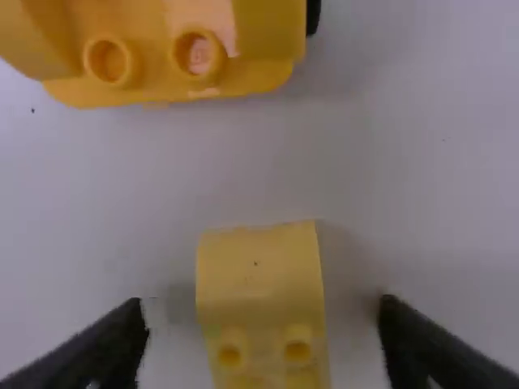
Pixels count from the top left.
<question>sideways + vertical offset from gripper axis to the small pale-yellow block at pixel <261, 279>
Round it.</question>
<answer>Left: 0 inches, up: 1 inch</answer>
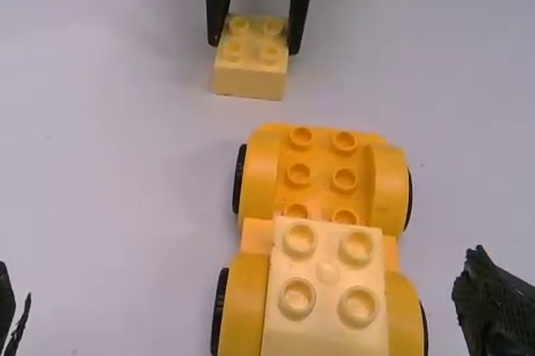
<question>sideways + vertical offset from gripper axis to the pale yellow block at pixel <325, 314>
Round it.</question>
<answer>Right: 1 inch, down: 1 inch</answer>
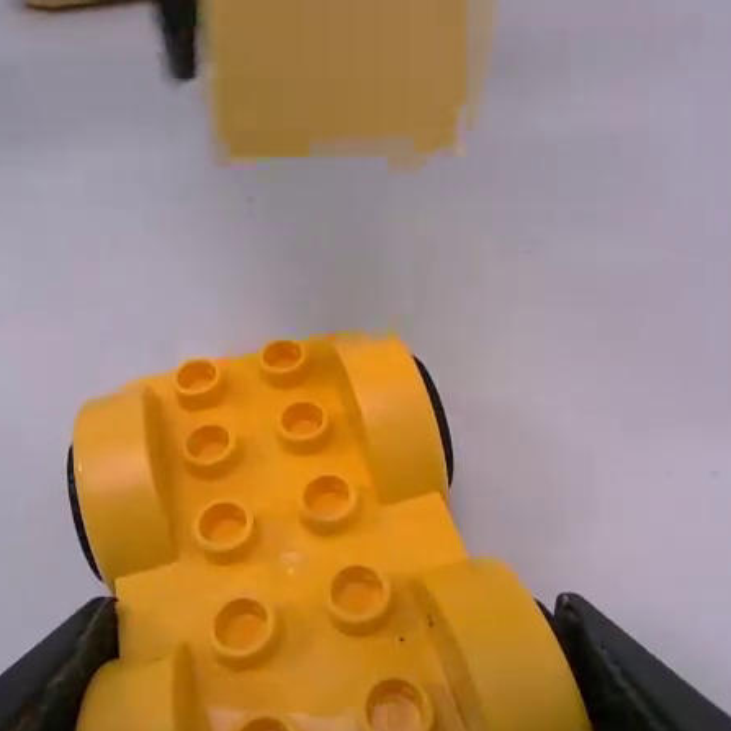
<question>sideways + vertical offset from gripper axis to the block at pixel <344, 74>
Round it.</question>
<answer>Right: 0 inches, up: 3 inches</answer>
